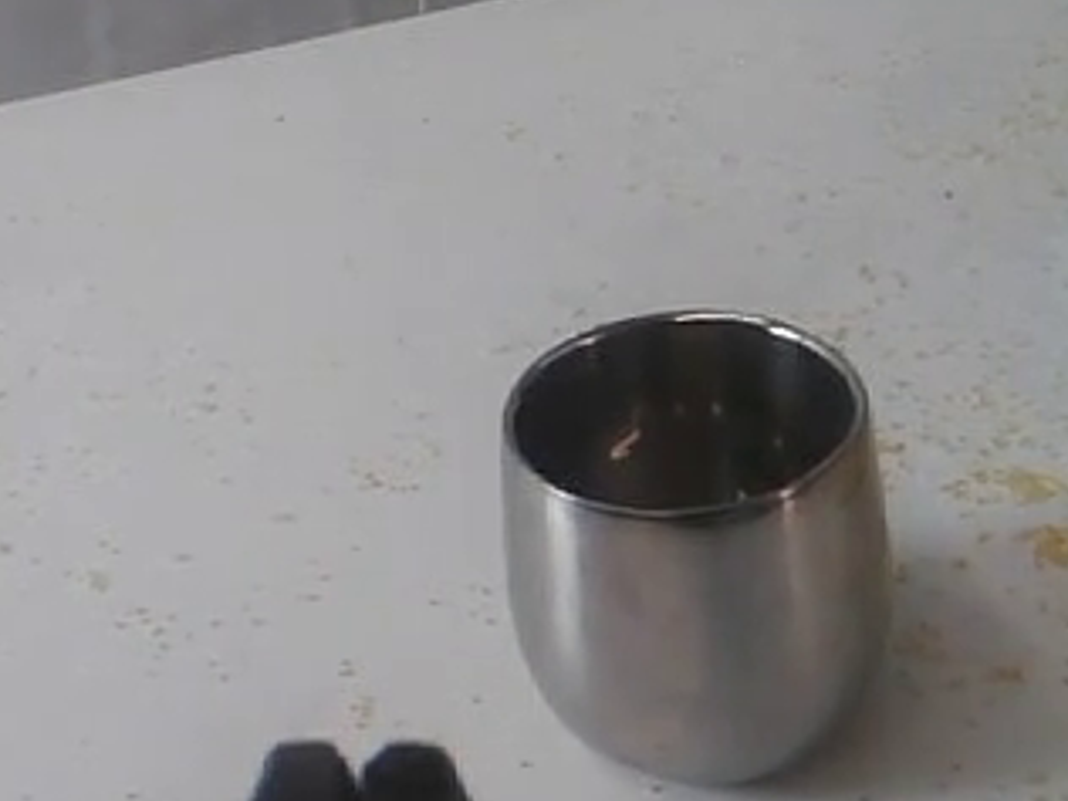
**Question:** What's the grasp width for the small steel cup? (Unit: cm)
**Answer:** around 6.9 centimetres

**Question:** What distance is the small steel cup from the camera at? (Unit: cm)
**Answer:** around 28.3 centimetres

